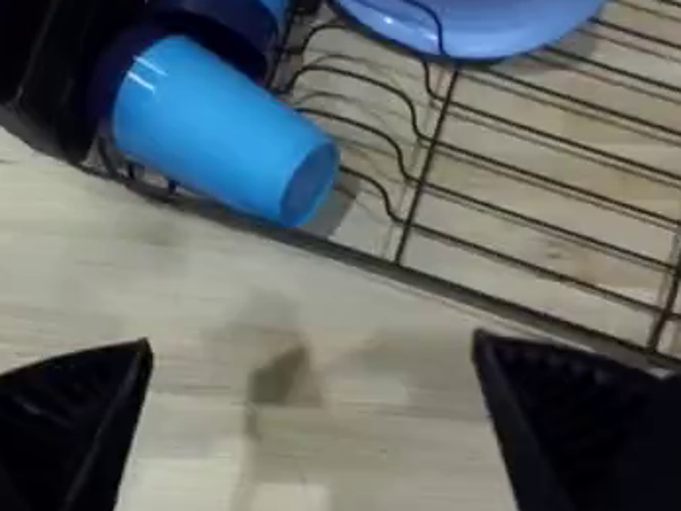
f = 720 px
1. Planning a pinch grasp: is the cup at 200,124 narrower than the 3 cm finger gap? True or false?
false
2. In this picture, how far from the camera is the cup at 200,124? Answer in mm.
356 mm
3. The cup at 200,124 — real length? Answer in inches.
5.1 in
